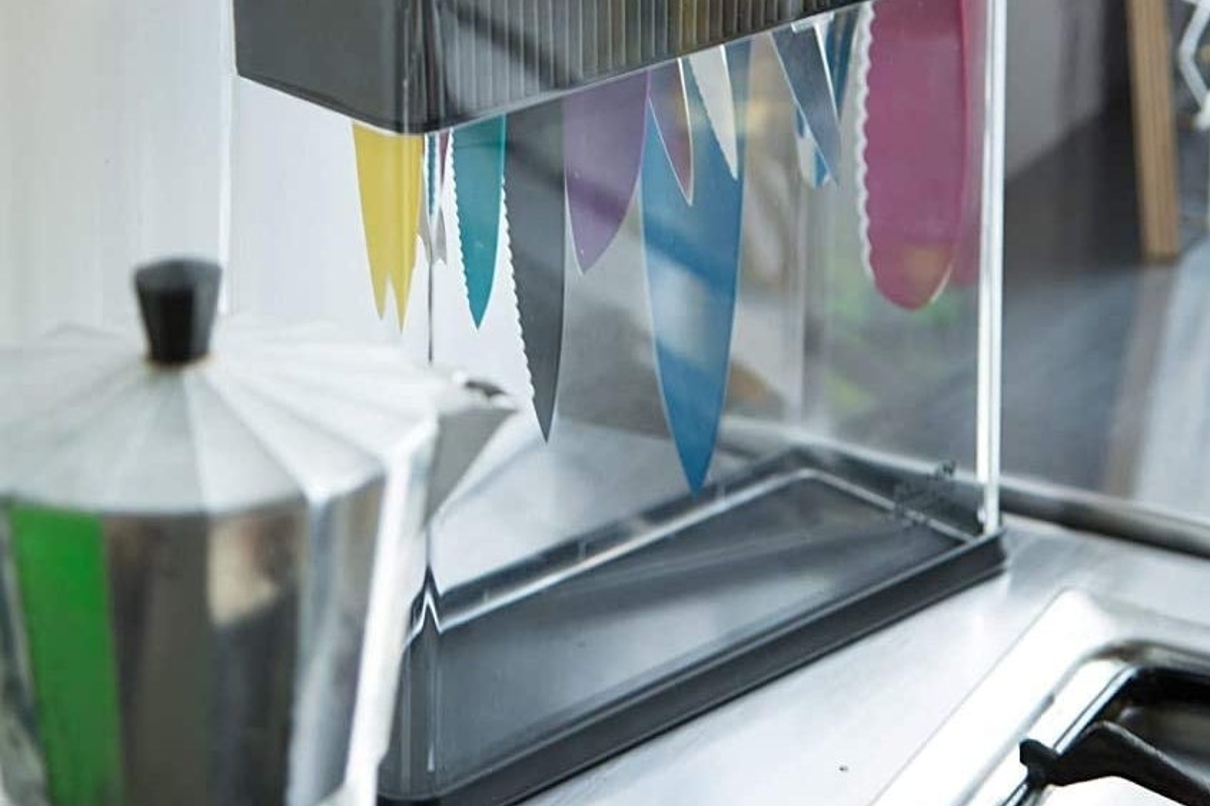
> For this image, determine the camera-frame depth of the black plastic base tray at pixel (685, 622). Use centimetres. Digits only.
105.2
